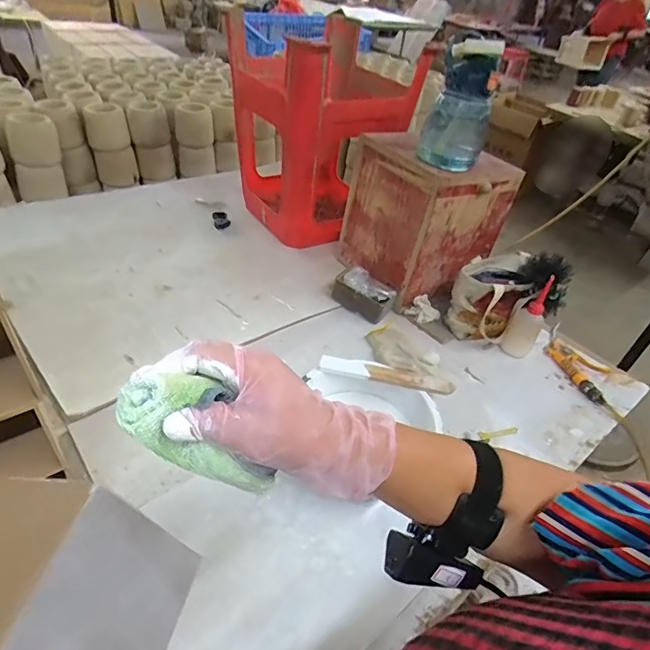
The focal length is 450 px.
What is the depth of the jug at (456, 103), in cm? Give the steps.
Edge pixels: (484, 37), (442, 169)
True span ≈ 25.1 cm
Span in pixels = √((484 - 442)² + (169 - 37)²) = 139 px
Depth = focal length · true span / span in pixels = 450 · 25.1 / 139 = 81.3 cm
